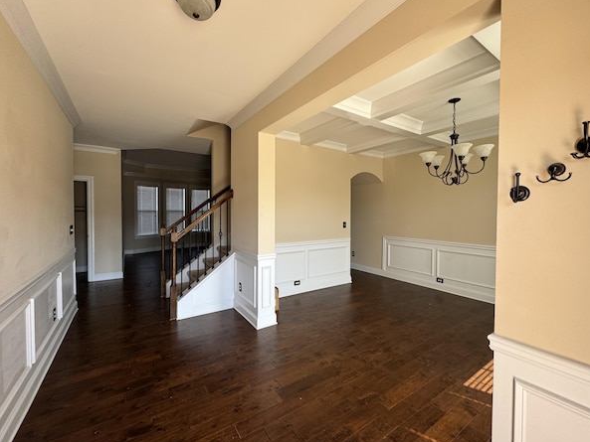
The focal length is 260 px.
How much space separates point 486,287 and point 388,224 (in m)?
2.08

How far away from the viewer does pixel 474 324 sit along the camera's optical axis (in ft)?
10.8

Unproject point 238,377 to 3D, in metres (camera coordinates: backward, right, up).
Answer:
(-2.27, -0.48, -1.35)

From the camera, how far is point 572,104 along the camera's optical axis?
875mm

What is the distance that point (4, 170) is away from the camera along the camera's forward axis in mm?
1666

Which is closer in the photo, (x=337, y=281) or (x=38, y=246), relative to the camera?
(x=38, y=246)

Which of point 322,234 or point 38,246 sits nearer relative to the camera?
point 38,246

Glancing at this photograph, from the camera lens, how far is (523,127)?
0.99m

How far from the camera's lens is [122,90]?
2799mm

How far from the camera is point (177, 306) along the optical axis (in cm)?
345

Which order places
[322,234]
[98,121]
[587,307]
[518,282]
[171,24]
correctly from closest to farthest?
[587,307] < [518,282] < [171,24] < [98,121] < [322,234]

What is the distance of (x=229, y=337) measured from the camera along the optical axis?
2.99 m

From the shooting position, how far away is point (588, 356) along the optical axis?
0.87 m

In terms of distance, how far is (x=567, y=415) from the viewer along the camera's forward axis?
934 millimetres

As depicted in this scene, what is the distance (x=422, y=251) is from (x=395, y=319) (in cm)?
202

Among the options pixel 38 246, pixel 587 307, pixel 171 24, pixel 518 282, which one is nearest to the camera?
pixel 587 307

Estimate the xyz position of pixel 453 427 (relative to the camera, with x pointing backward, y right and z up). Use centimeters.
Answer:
(-174, 107, -139)

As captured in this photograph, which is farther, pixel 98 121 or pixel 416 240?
pixel 416 240

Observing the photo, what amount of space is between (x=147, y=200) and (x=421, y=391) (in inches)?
367

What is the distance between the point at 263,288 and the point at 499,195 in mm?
2671

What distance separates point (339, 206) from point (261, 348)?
3076mm

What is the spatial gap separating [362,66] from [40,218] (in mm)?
2934

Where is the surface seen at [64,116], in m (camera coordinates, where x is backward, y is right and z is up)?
(-3.19, -2.78, 1.27)
